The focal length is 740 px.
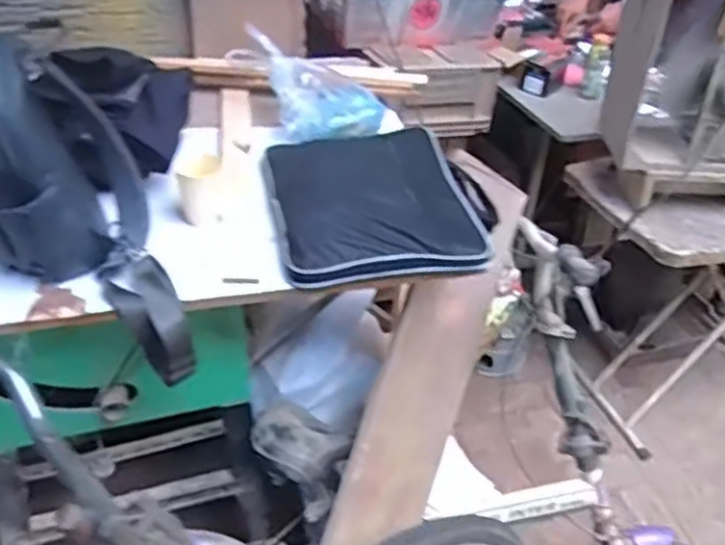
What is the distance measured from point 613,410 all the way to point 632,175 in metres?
0.73

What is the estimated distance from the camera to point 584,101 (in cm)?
211.1

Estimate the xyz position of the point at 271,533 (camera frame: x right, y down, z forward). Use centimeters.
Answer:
(-18.0, 51.7, 146.1)

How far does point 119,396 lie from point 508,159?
1.69m

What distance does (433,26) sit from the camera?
196.9cm

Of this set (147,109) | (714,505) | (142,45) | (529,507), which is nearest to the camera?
(147,109)

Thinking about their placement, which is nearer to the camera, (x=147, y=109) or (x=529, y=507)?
(x=147, y=109)

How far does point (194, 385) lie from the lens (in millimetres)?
1232

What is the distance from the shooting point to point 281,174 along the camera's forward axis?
1.18m

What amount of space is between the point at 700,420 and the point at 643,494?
34.0 cm

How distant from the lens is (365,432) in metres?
1.19

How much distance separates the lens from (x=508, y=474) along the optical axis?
2.10 meters

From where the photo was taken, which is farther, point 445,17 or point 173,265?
point 445,17

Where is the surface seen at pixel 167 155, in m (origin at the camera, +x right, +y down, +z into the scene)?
(-0.300, -0.180, 1.134)

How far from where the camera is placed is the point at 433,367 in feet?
4.14

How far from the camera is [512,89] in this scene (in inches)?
83.00

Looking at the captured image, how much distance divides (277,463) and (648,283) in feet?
5.63

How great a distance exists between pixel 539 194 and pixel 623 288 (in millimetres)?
567

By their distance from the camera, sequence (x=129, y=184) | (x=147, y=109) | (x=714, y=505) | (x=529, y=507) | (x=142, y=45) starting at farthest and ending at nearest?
(x=714, y=505)
(x=142, y=45)
(x=529, y=507)
(x=147, y=109)
(x=129, y=184)

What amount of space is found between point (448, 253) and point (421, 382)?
0.958ft

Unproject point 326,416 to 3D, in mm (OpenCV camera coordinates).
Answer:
(-70, 278, 1426)

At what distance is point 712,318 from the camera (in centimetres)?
228.7

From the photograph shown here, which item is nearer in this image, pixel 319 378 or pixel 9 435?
pixel 9 435
